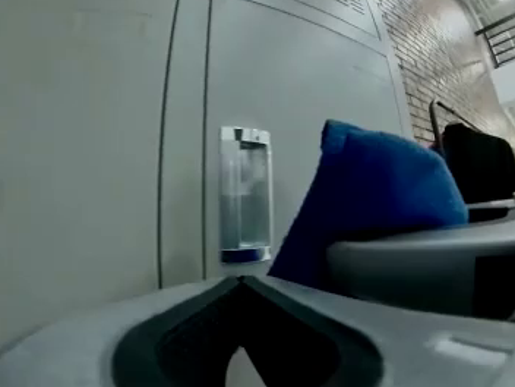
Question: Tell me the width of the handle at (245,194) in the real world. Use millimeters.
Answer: 42mm

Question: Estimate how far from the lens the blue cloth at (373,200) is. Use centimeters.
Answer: 8.4cm

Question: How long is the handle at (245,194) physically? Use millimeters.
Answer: 106mm

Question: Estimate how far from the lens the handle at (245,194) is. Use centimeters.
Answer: 17.2cm

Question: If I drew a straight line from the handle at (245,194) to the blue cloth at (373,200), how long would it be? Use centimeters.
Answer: 10.3cm

